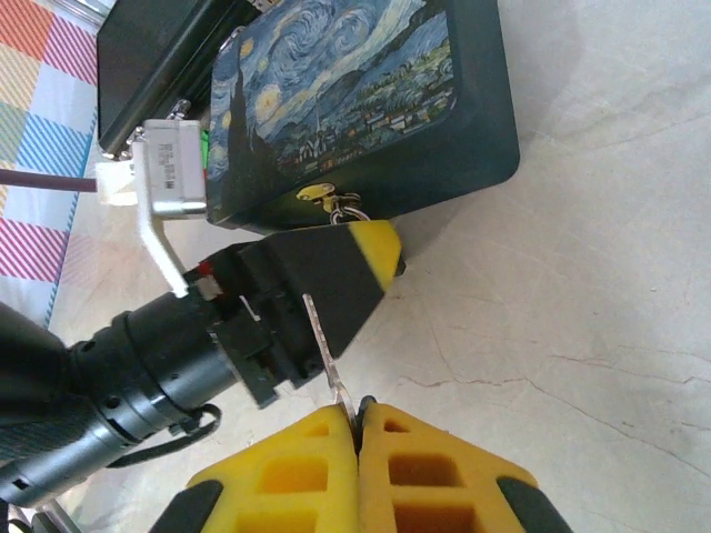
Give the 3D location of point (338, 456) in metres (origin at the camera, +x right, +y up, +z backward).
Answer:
(-0.002, -0.030, -0.069)

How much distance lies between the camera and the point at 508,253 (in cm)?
21.8

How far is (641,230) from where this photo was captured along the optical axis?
0.597ft

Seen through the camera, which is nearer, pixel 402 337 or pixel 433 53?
pixel 433 53

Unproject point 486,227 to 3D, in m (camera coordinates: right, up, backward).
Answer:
(0.071, 0.021, -0.228)

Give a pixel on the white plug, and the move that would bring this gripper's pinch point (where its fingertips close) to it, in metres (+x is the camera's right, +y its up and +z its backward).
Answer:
(172,167), offset (-0.081, 0.080, -0.102)

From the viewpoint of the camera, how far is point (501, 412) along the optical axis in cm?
20.5

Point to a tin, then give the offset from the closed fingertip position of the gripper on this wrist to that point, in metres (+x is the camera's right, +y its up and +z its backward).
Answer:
(356, 78), offset (0.001, 0.123, -0.110)

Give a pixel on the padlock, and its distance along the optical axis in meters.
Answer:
(341, 204), 0.229 meters

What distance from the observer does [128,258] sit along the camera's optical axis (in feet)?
1.686

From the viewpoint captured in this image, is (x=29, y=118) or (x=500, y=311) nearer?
(x=500, y=311)

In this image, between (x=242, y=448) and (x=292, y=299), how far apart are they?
0.188 m

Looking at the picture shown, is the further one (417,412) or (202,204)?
(417,412)

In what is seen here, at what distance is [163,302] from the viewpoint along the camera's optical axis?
193mm

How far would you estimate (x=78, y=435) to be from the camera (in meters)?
0.175

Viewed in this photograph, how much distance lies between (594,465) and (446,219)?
13.6 cm

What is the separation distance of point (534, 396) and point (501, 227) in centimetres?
8.4

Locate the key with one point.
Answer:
[323,348]

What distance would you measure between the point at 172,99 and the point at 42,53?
0.480 m

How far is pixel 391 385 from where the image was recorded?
9.72 inches

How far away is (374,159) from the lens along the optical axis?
7.59 inches
